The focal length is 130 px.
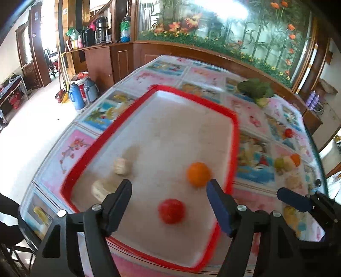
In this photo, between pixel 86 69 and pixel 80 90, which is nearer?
pixel 80 90

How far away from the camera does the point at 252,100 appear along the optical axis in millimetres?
374

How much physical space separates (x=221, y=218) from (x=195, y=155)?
140 mm

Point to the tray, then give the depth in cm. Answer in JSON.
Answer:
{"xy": [235, 136], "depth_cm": 21.3}

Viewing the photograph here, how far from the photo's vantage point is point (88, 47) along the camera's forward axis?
908 mm

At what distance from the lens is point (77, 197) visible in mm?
142

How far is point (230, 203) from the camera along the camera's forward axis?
7.6cm

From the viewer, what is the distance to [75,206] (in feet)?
0.430

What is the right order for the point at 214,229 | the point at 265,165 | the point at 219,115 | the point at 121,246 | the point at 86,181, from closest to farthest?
the point at 121,246 < the point at 214,229 < the point at 86,181 < the point at 265,165 < the point at 219,115

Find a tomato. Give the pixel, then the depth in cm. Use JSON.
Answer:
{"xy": [171, 211], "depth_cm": 13.0}

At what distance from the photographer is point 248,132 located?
0.264m

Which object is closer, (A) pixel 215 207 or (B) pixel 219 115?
(A) pixel 215 207

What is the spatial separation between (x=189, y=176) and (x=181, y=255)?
0.105 meters

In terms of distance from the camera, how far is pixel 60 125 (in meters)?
1.150

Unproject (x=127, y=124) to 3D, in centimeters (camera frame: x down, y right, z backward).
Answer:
(-4.2, -7.5, -23.2)

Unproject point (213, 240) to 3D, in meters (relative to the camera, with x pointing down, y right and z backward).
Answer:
(0.108, 0.051, -0.116)

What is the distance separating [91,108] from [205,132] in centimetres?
24.2

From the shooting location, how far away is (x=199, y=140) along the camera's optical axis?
228 mm

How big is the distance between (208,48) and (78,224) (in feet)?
4.414
